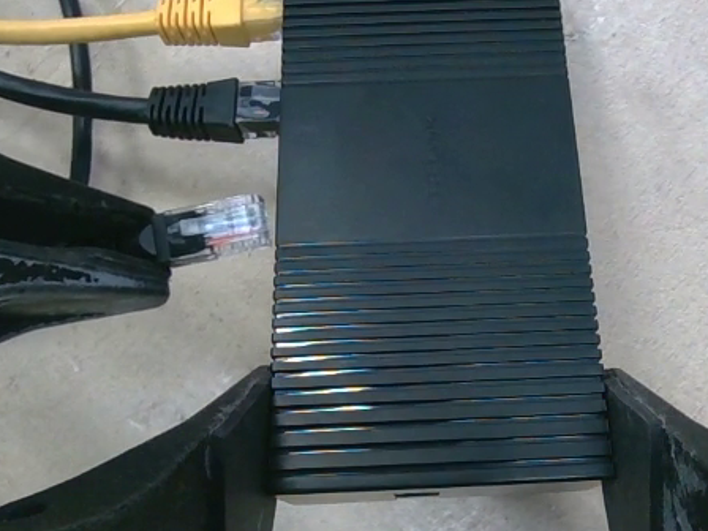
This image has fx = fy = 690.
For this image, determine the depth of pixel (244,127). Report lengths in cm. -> 17.1 centimetres or so.
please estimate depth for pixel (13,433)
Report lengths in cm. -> 24.2 centimetres or so.
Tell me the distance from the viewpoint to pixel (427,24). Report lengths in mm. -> About 163 millimetres from the camera.
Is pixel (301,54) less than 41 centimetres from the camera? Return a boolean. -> True
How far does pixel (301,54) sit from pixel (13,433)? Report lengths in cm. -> Straight line: 16.5 centimetres.
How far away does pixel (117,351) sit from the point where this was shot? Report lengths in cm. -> 23.1 centimetres or so.
